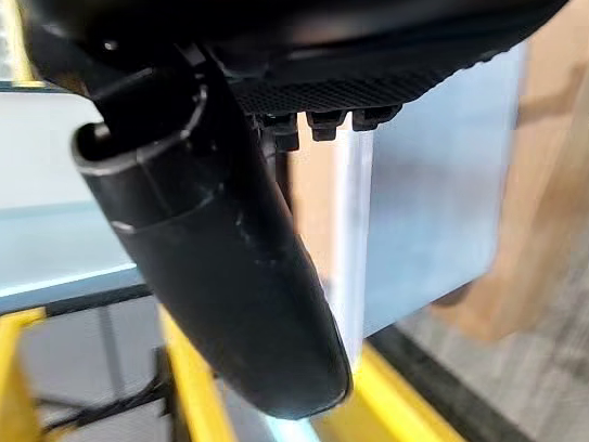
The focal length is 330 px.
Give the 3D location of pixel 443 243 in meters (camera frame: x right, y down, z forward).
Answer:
(0.207, 0.031, 0.459)

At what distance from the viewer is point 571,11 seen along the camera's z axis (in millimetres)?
407

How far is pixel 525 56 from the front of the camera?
1.497 feet

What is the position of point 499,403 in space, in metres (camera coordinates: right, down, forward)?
(0.469, 0.419, 0.750)

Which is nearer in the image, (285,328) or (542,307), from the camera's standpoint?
(285,328)

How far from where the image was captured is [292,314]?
72 mm

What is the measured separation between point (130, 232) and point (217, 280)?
0.72 inches

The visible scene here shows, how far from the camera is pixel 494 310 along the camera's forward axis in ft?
1.812

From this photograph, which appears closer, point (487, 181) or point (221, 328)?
point (221, 328)

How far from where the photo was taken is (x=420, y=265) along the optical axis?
0.444 meters

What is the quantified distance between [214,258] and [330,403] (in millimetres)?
54

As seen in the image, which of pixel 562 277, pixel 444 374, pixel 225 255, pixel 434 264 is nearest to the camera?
pixel 225 255

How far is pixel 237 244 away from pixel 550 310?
0.780m

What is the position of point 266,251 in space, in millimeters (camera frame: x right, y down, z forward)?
(-6, 6, 67)

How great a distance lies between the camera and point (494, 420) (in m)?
0.765

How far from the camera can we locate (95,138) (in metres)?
0.058

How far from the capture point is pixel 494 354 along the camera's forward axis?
29.44 inches

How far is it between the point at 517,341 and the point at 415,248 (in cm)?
47.0

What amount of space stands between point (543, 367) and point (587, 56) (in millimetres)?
575

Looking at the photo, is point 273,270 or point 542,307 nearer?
point 273,270

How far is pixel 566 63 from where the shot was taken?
42.0 cm

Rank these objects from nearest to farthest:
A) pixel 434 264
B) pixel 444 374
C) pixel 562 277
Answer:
pixel 434 264 < pixel 562 277 < pixel 444 374

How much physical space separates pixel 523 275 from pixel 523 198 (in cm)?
12.8
